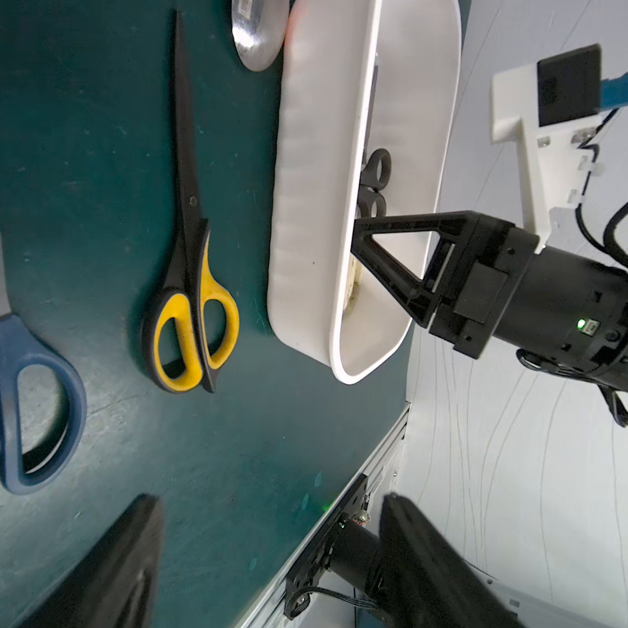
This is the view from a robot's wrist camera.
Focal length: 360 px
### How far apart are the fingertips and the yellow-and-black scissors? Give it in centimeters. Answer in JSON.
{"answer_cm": 12.1}

